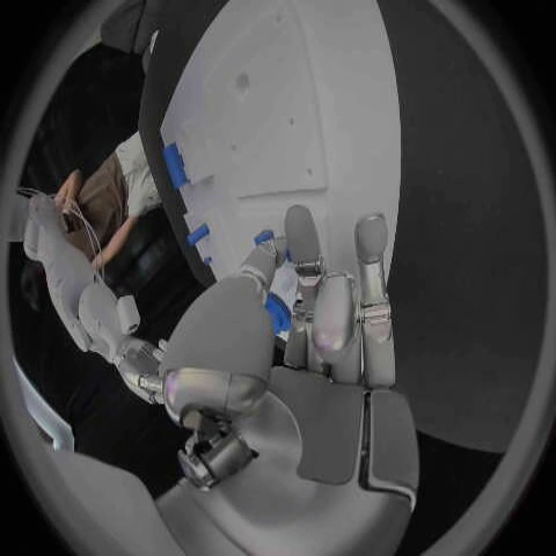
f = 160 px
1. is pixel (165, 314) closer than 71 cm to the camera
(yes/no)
No
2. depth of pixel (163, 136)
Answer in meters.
Roughly 0.212 m
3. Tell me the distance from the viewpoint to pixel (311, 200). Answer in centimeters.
Roughly 11.7 cm
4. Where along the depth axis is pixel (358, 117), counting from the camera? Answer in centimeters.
Roughly 6.7 cm
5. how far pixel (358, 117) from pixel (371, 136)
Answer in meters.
Roughly 0.011 m
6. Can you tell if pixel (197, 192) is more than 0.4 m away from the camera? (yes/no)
No
